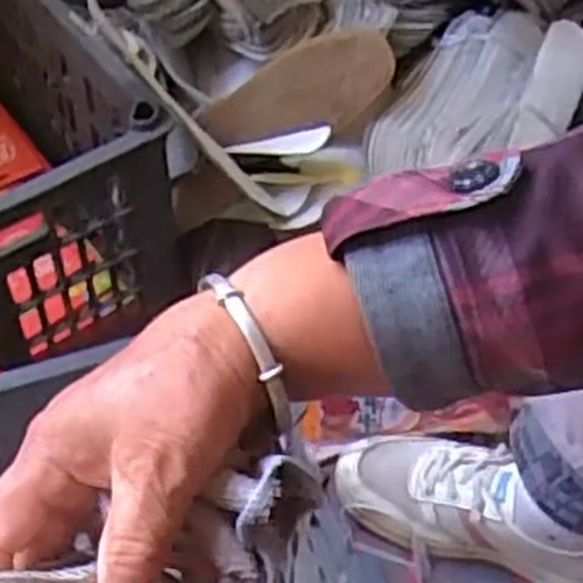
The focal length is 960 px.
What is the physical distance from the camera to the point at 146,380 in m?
0.323

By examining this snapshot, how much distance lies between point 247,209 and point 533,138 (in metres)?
0.245

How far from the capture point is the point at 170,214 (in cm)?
81.9

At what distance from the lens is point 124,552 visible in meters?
0.306

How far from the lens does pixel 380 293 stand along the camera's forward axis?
1.090 feet

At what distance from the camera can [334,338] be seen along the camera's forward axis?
0.337 m

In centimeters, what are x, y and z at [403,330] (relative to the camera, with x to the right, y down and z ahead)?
(3.8, 1.3, 33.5)

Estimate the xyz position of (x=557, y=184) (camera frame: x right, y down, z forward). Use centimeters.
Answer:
(9.0, -3.6, 33.6)

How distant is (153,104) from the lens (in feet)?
2.355

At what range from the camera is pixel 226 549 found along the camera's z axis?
0.329 meters

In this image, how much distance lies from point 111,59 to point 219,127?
0.525ft

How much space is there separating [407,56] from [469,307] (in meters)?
0.625

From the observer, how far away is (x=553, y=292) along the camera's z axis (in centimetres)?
33.7

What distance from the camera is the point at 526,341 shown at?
340mm

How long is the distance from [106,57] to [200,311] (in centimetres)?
42.1

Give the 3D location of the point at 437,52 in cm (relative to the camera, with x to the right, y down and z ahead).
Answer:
(13.0, -21.6, 88.4)
